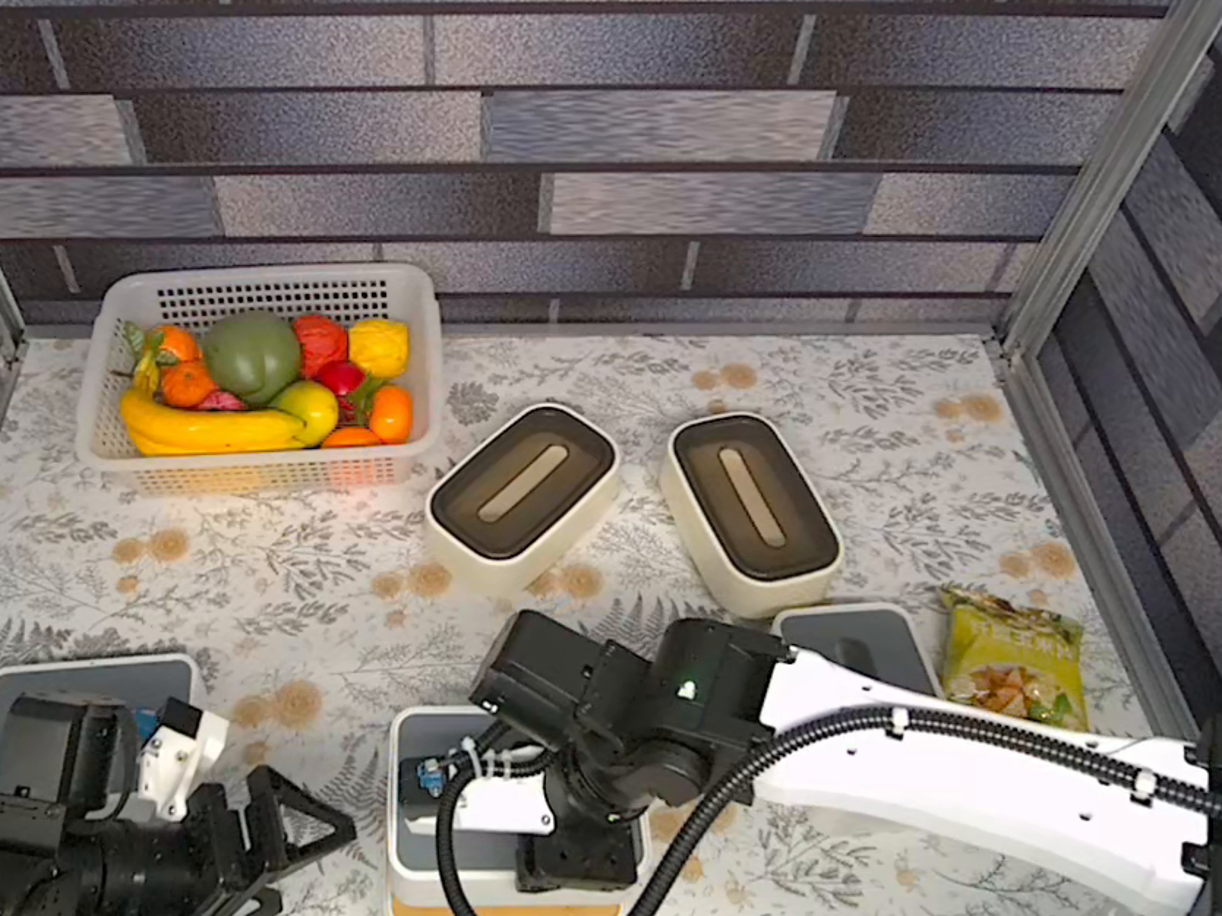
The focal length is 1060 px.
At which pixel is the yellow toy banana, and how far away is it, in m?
(155, 430), 1.020 m
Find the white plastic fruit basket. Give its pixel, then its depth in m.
(202, 376), 1.097 m
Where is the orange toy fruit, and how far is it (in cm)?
(391, 411), 108.5 cm
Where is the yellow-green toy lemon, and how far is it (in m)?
(310, 400), 1.061 m
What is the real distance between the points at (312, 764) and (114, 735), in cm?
33.3
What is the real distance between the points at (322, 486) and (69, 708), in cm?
51.5
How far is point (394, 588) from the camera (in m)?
1.02
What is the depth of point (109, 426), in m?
1.05
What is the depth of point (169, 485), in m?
1.05
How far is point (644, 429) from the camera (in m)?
1.15
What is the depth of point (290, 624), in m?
1.00
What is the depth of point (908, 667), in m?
0.91
